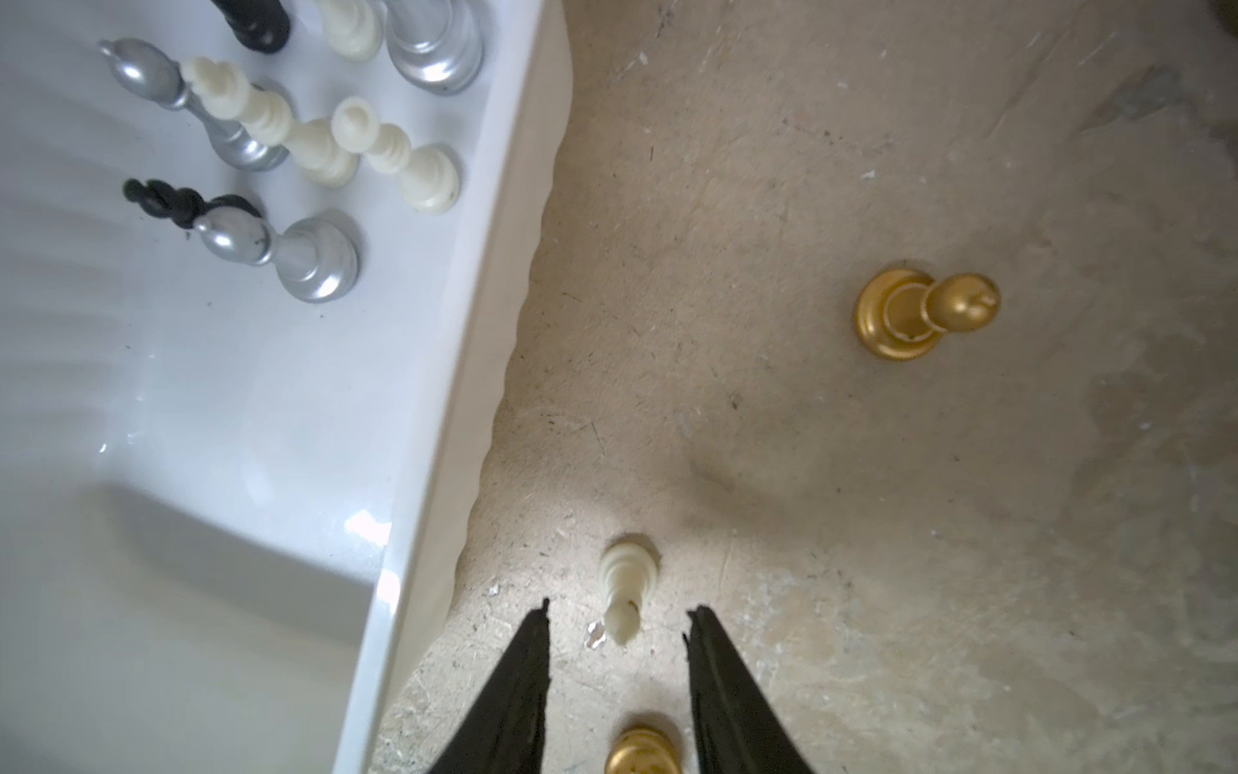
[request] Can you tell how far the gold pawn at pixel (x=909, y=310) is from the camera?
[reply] Approximately 12.1 cm.
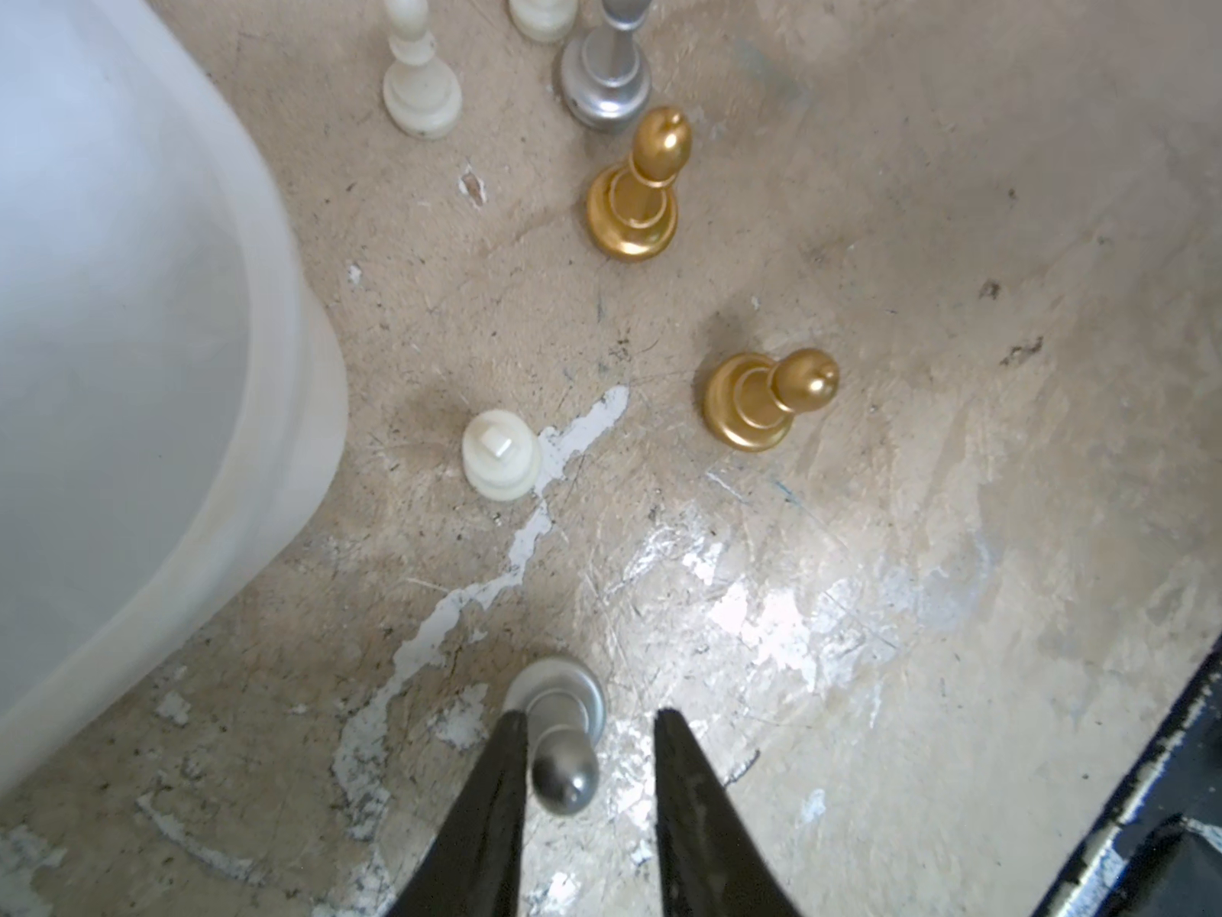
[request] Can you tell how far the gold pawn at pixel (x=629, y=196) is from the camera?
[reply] Approximately 12.9 cm.
